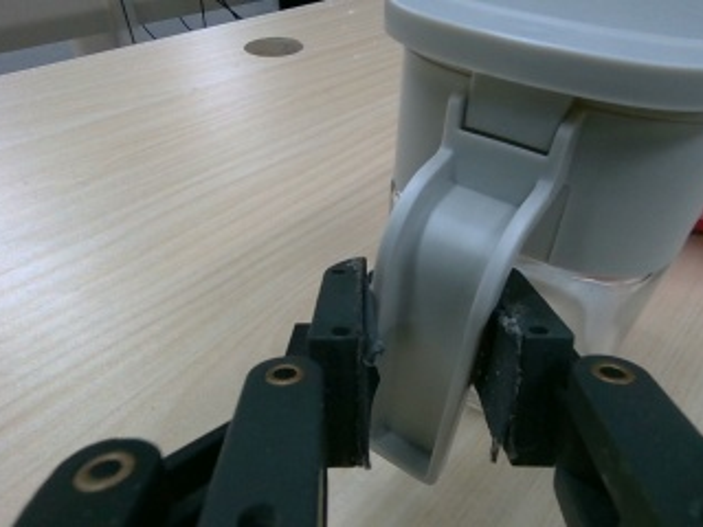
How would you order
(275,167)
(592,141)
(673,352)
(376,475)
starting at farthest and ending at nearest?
(275,167) > (673,352) > (376,475) > (592,141)

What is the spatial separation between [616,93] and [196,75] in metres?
0.357

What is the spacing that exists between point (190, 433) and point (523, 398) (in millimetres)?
112

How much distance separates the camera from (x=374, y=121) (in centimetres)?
30.3

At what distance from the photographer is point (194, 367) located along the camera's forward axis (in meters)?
0.166

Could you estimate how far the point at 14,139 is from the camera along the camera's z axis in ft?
0.946

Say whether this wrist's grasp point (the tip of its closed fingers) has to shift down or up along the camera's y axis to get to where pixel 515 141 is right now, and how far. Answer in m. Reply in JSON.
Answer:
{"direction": "up", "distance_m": 0.026}

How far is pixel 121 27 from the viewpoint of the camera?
1477 millimetres

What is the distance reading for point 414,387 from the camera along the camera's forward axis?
0.084 metres

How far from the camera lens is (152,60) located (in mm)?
384

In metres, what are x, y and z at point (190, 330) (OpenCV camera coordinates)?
(-0.059, 0.025, 0.178)

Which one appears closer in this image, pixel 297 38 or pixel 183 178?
pixel 183 178

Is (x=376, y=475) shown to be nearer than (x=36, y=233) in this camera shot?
Yes

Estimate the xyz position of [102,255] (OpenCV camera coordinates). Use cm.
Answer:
(-10.6, -0.3, 21.0)

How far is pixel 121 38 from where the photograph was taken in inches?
58.89

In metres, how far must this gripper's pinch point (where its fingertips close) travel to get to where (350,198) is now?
0.134

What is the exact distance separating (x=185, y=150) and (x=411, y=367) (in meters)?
0.236

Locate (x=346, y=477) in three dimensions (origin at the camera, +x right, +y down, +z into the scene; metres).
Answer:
(-0.001, 0.062, 0.137)

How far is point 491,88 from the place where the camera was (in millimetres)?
70

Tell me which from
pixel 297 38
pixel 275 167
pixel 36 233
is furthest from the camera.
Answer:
pixel 297 38

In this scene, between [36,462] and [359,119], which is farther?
[359,119]

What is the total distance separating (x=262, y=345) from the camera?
0.173m

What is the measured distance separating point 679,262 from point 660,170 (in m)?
0.169

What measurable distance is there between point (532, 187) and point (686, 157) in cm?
2.2

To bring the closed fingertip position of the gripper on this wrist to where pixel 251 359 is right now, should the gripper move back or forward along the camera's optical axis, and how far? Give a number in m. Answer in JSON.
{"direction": "forward", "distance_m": 0.056}

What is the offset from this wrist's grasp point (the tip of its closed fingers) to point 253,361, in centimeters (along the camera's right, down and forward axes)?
(-5.0, 2.6, 5.5)

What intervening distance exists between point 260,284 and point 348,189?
77 mm
